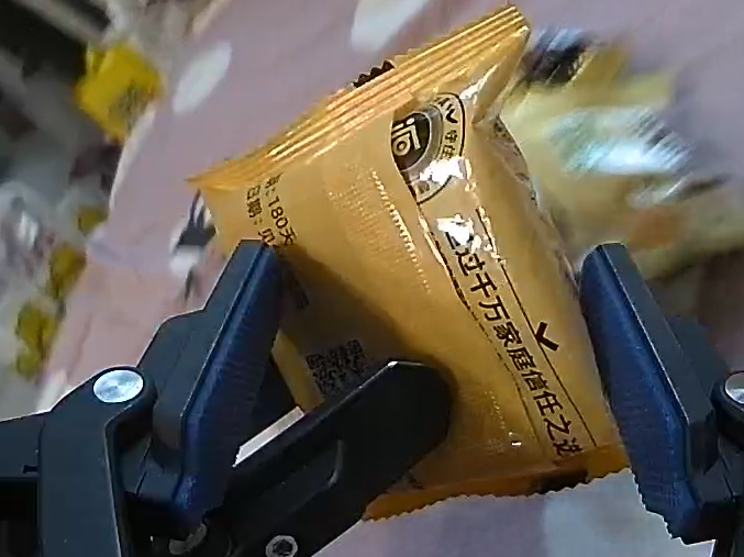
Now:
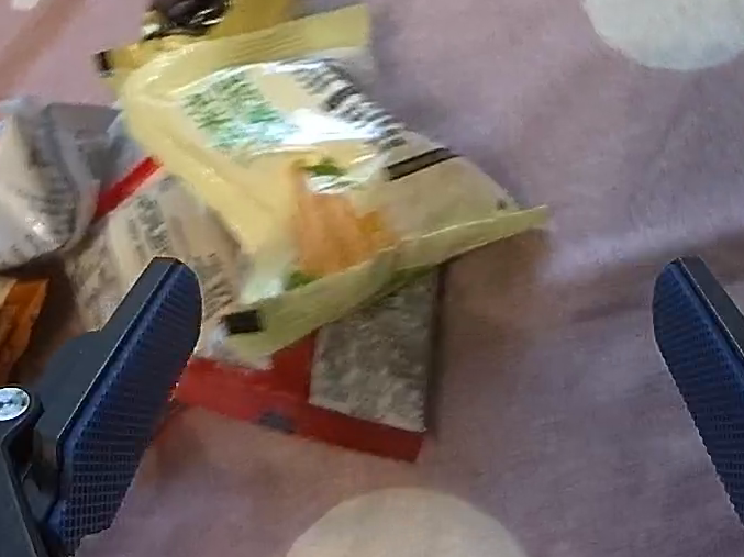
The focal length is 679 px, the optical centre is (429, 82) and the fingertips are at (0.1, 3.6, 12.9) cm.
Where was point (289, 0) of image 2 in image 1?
[620, 64]
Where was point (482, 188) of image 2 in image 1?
[742, 208]
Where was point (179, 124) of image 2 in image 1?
[547, 150]
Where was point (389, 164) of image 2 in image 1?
[684, 186]
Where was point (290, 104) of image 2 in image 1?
[625, 139]
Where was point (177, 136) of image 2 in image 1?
[544, 159]
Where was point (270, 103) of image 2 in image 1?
[610, 137]
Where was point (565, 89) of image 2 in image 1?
out of view
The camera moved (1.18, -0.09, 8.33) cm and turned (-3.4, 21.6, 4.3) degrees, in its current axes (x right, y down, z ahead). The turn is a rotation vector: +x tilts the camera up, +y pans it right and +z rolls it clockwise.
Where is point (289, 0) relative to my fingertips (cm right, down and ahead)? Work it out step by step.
In image 1: (620, 64)
Lens distortion: too large to triangulate
Estimated depth ≈ 18.5 cm
Right of the camera = (x - centre x) × depth / focal length = (289 - 429) × 18.5 / 679 = -3.8 cm
Down from the camera = (y - centre y) × depth / focal length = (0 - 82) × 18.5 / 679 = -2.2 cm
Offset = (right, down, depth) - fingertips = (-3.8, -2.2, 18.5) - (0.1, 3.6, 12.9) = (-3.9, -5.8, 5.6) cm
Is that point where the fingertips would close? no
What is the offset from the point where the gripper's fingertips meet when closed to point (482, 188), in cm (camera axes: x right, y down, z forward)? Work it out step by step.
In image 1: (742, 208)
Lens distortion: too large to triangulate
Estimated depth ≈ 16.4 cm
Right of the camera = (x - centre x) × depth / focal length = (482 - 429) × 16.4 / 679 = 1.3 cm
Down from the camera = (y - centre y) × depth / focal length = (188 - 82) × 16.4 / 679 = 2.6 cm
Offset = (right, down, depth) - fingertips = (1.3, 2.6, 16.4) - (0.1, 3.6, 12.9) = (1.2, -1.0, 3.5) cm
Is that point where the fingertips would close? no
